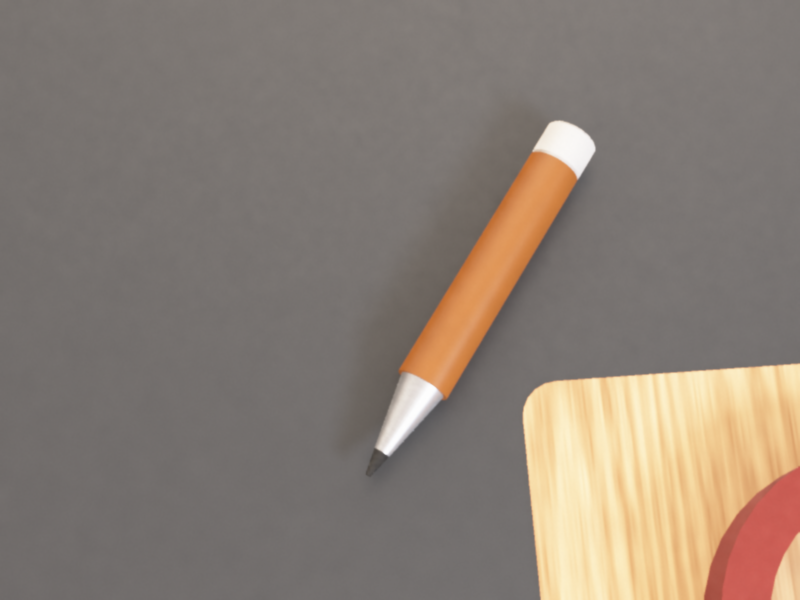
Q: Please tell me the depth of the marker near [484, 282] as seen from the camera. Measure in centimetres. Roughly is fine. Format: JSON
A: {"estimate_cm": 42}
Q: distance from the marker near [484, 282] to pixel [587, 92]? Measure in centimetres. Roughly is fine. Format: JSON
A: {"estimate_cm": 8}
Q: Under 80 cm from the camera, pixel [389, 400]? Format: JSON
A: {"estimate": true}
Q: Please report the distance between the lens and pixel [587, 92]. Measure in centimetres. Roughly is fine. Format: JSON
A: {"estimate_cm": 46}
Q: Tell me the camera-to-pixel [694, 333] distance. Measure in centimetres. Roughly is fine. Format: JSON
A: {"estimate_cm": 44}
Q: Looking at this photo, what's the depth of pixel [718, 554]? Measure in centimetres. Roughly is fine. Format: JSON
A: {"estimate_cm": 41}
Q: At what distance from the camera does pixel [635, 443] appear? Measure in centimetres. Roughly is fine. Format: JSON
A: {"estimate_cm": 43}
